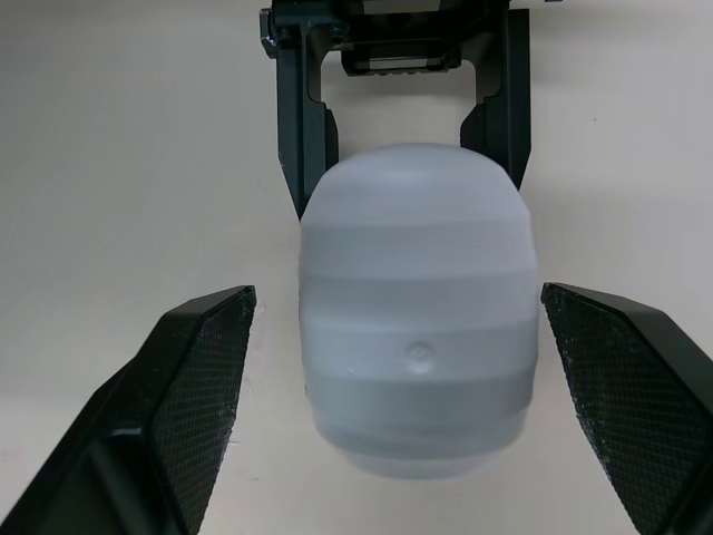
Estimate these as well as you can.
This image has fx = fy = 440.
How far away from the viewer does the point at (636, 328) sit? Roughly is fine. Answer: Roughly 3 inches.
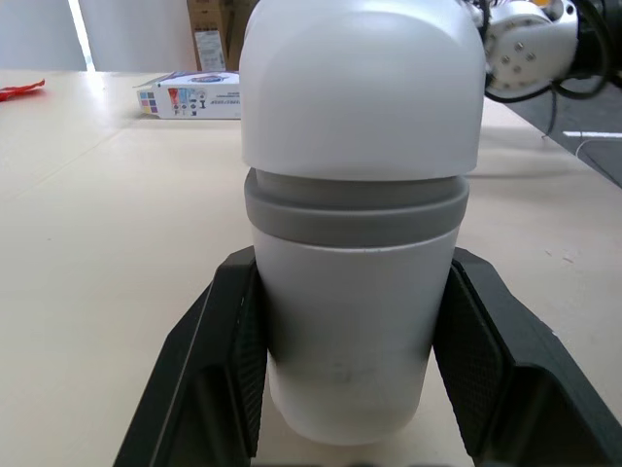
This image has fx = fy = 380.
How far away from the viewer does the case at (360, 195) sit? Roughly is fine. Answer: Roughly 2 inches.
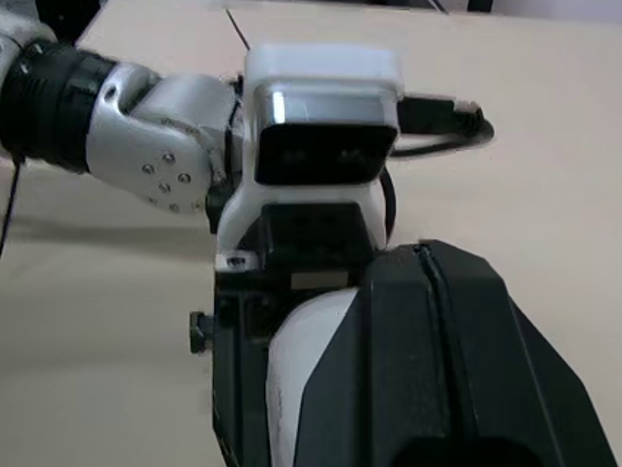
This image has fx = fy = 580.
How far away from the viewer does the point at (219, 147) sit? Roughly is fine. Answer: Roughly 10 inches.
